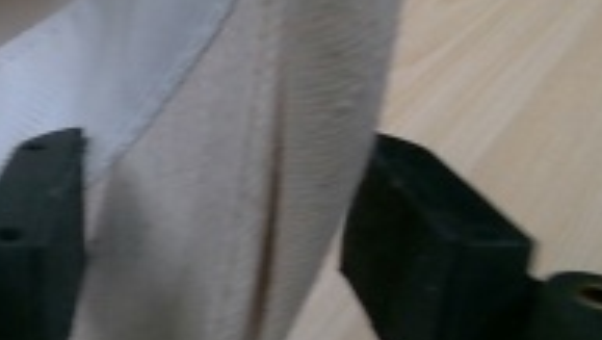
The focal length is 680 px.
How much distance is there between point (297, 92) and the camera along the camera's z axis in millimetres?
91

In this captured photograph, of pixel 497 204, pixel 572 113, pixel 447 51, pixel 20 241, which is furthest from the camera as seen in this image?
pixel 447 51

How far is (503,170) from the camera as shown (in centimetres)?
29.7

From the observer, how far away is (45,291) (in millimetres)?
76

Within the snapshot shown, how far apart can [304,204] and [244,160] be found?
0.41 inches

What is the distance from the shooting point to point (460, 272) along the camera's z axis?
8.1 centimetres

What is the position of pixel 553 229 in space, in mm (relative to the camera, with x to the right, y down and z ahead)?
(93, 23, 277)

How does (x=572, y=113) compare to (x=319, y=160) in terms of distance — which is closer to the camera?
(x=319, y=160)

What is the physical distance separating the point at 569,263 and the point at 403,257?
0.20 m

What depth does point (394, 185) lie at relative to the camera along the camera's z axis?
0.09 meters

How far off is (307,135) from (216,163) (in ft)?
0.05

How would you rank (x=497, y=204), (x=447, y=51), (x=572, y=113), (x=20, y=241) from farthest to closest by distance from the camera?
1. (x=447, y=51)
2. (x=572, y=113)
3. (x=497, y=204)
4. (x=20, y=241)

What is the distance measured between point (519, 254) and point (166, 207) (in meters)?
0.05

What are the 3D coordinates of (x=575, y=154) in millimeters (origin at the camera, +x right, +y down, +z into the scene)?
(111, -6, 304)

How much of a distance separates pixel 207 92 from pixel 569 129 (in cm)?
24.8

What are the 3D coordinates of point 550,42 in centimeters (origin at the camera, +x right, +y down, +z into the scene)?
(11.7, -6.1, 35.3)

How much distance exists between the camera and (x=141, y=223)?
11.2cm

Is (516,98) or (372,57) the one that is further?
(516,98)

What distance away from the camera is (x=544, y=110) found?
321 mm

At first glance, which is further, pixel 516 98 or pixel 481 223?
pixel 516 98

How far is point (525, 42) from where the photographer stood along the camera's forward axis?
353 millimetres

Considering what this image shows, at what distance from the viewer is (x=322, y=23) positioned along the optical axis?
0.09m
